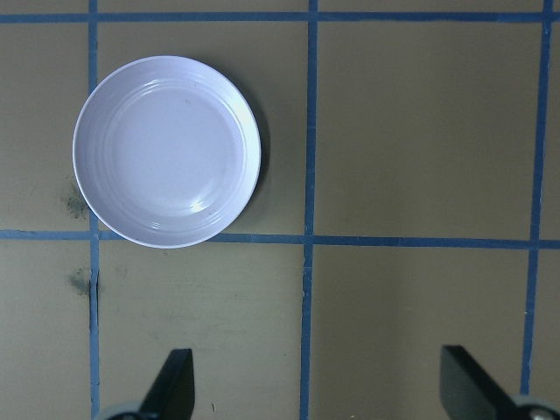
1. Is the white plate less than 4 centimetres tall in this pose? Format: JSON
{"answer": true}
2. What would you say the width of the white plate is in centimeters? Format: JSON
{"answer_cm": 19.5}
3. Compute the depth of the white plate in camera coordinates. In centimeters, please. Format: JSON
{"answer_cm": 43.8}
